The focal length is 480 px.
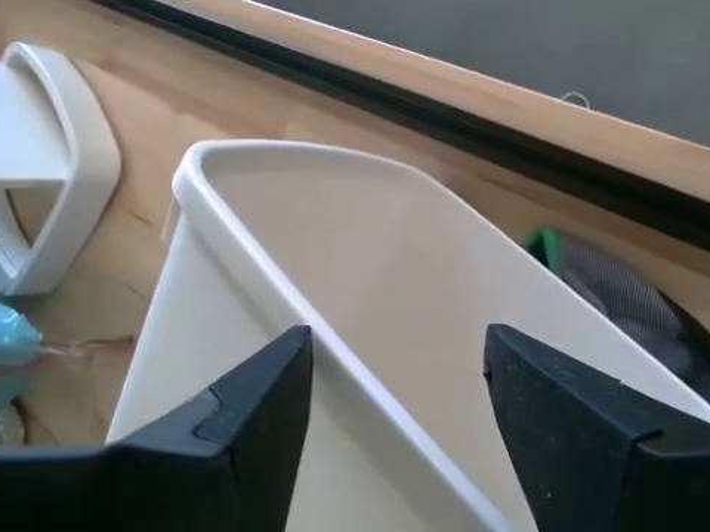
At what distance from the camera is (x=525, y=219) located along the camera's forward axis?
0.27 m

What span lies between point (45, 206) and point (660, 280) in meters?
0.56

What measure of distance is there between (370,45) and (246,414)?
0.942 ft

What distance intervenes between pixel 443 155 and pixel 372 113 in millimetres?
59

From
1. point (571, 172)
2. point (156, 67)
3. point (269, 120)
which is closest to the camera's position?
point (571, 172)

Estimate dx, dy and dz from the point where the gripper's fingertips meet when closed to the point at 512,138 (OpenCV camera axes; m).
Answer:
(0.073, -0.087, 0.147)

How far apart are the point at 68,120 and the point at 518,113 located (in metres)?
0.38

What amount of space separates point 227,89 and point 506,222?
0.800 feet

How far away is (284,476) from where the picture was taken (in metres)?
0.08

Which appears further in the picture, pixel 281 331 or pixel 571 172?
pixel 571 172

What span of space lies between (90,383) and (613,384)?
1.742ft

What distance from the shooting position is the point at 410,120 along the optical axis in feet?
0.97

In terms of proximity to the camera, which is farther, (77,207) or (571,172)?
(77,207)

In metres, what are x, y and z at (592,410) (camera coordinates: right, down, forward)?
(0.034, 0.020, 0.067)

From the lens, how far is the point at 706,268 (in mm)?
222

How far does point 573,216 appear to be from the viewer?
254 millimetres

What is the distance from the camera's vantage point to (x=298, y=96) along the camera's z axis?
1.127 feet

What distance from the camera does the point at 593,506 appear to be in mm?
67

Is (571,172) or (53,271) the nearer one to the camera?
(571,172)

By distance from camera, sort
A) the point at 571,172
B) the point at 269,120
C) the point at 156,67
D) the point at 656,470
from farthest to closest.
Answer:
the point at 156,67 → the point at 269,120 → the point at 571,172 → the point at 656,470

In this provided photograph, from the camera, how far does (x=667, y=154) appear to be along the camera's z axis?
0.22 metres

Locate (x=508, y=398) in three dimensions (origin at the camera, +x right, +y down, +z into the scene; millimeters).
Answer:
(30, 26, 93)

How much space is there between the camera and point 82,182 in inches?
16.68

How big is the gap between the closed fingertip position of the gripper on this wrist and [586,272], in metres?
0.17

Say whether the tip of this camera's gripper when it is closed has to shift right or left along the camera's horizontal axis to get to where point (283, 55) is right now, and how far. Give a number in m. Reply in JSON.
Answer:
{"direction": "left", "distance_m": 0.062}

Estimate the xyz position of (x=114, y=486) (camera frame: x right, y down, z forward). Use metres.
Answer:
(-0.017, 0.016, 0.034)

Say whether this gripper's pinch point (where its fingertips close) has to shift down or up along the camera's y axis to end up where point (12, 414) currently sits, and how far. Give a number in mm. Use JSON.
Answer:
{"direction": "down", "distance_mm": 154}
